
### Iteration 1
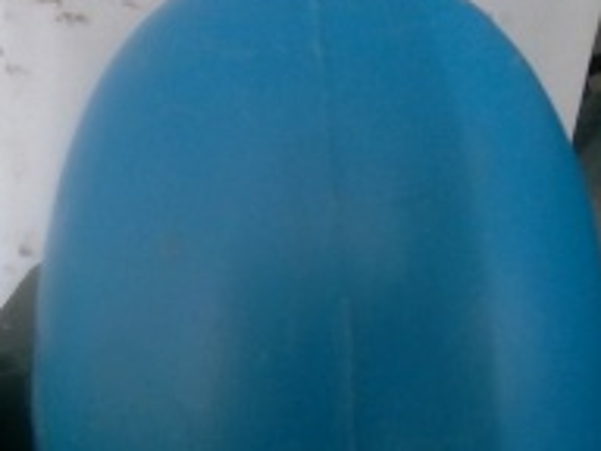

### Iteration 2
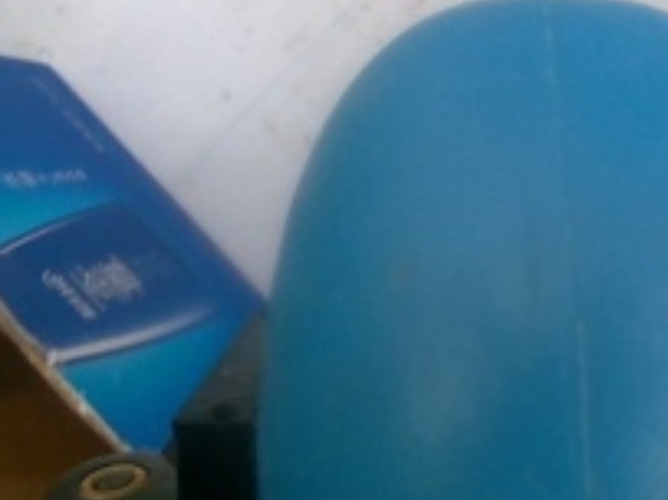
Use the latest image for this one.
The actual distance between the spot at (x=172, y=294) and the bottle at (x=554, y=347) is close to 271 millimeters.
